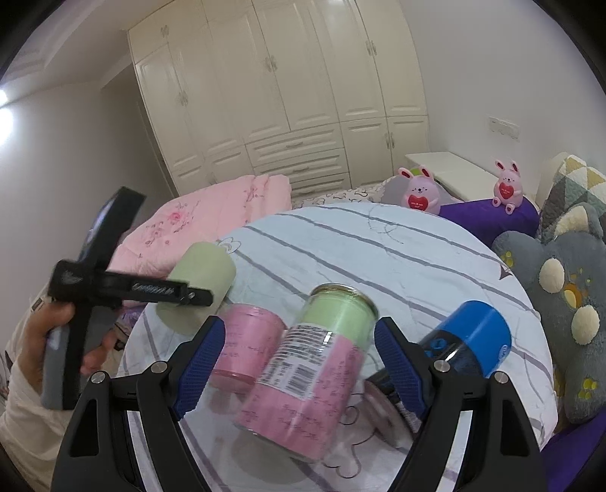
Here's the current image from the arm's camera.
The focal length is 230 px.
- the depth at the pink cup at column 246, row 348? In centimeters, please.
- Roughly 17.6 centimeters
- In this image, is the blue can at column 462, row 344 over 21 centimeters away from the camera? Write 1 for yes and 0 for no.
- 0
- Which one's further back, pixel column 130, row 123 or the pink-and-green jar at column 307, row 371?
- Pixel column 130, row 123
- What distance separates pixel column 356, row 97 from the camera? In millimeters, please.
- Roughly 1480 millimeters
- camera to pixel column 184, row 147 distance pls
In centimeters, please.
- Roughly 174.7 centimeters
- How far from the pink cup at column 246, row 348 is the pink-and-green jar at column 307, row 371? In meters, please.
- Roughly 0.063 meters
